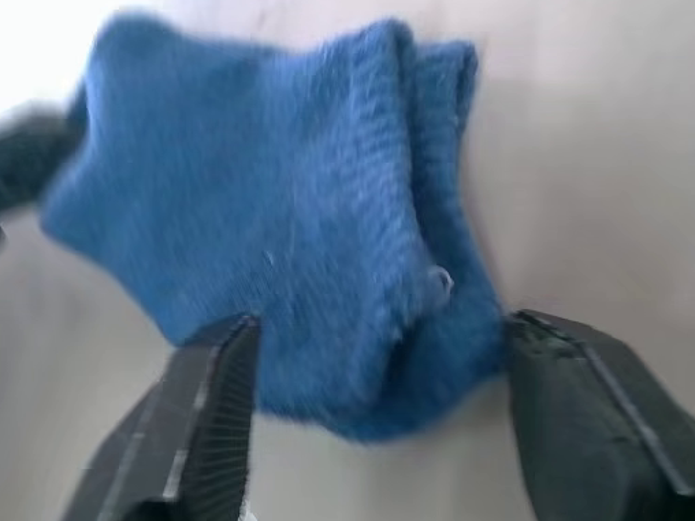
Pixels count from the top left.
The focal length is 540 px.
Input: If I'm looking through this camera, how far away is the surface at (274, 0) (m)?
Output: About 0.180 m.
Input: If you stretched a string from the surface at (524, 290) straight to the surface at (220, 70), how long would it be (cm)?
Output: It's about 9.6 cm.
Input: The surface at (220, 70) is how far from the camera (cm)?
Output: Approximately 14.3 cm.
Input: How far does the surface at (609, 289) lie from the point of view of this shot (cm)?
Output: The surface at (609, 289) sits about 10.3 cm away.
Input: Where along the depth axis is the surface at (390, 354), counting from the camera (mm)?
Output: The depth is 96 mm.
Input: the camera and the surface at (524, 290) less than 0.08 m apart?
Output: No.
